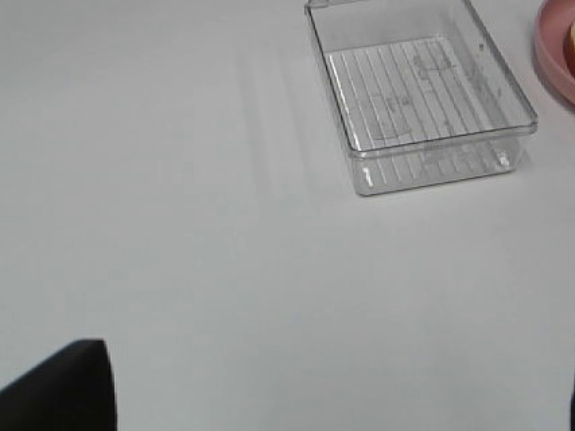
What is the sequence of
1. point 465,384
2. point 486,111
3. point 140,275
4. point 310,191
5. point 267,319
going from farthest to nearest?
point 486,111, point 310,191, point 140,275, point 267,319, point 465,384

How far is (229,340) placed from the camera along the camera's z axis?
40.7 cm

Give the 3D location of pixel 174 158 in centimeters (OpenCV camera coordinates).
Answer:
(-8.5, -4.3, 51.2)

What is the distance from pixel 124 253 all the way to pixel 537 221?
281 millimetres

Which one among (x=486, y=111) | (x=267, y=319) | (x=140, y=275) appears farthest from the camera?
(x=486, y=111)

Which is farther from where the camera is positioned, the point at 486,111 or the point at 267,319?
the point at 486,111

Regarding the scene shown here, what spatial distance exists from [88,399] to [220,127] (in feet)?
1.42

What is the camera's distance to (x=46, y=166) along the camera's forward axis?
515 millimetres

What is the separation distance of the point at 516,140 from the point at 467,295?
0.394 ft

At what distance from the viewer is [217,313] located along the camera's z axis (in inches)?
16.53

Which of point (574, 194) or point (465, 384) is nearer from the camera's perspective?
point (465, 384)

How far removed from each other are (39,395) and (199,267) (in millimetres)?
346

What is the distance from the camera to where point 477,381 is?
1.231 ft

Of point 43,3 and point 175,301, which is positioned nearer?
point 175,301

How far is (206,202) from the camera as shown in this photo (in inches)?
18.92

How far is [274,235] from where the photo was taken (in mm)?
457

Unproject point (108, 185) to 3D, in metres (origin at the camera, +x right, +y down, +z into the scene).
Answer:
(-0.130, -0.022, 0.498)

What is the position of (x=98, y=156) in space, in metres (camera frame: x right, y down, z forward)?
(-0.142, -0.044, 0.517)

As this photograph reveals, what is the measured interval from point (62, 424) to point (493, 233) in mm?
382

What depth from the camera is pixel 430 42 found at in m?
0.58

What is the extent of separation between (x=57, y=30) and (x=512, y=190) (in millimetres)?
432

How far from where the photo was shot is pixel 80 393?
0.356 feet

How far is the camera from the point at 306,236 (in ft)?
1.49
